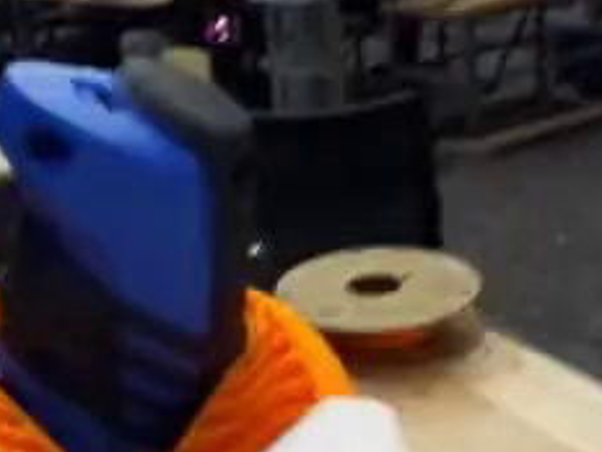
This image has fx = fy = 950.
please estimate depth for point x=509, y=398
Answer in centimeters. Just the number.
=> 91.4
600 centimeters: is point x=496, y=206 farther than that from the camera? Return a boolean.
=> false
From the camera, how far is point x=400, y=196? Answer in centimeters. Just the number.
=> 169.3
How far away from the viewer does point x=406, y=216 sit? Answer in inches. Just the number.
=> 67.0
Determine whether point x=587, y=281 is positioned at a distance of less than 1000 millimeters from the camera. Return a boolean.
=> false
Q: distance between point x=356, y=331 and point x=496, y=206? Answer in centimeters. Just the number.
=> 290.3
